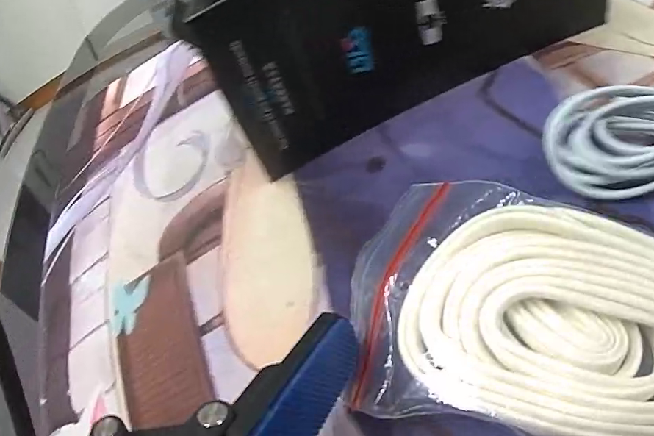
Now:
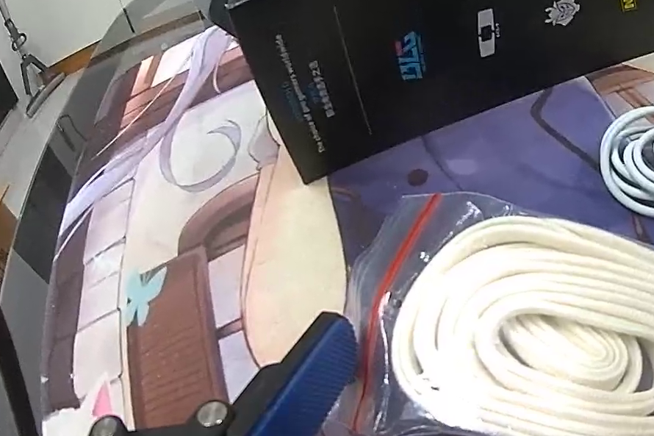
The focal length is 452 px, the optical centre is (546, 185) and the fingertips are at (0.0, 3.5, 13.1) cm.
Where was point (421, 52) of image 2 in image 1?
[369, 46]
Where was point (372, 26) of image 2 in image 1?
[323, 27]
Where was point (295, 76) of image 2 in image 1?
[253, 78]
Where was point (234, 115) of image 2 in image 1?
[200, 125]
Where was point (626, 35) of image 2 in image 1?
[566, 12]
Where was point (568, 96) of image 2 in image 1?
[515, 76]
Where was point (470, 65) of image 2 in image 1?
[416, 54]
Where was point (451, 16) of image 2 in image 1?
[396, 9]
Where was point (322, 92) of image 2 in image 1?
[281, 91]
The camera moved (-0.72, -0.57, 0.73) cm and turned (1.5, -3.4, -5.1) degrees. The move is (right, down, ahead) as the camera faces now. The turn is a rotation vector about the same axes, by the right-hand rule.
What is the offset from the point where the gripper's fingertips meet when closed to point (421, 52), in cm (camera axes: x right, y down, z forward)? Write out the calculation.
Same point in image 1: (369, 46)
Lens distortion: too large to triangulate
Depth ≈ 14.3 cm
Right of the camera ≈ -4.2 cm
Down from the camera ≈ -4.4 cm
Offset = (right, down, depth) - fingertips = (-4.2, -4.4, 14.3) - (0.0, 3.5, 13.1) = (-4.2, -7.9, 1.2) cm
Is that point where the fingertips would close? no
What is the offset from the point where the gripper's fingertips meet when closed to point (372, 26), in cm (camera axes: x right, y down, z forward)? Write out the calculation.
Same point in image 1: (323, 27)
Lens distortion: too large to triangulate
Depth ≈ 12.7 cm
Right of the camera ≈ -5.4 cm
Down from the camera ≈ -4.9 cm
Offset = (right, down, depth) - fingertips = (-5.4, -4.9, 12.7) - (0.0, 3.5, 13.1) = (-5.4, -8.4, -0.4) cm
Is that point where the fingertips would close? no
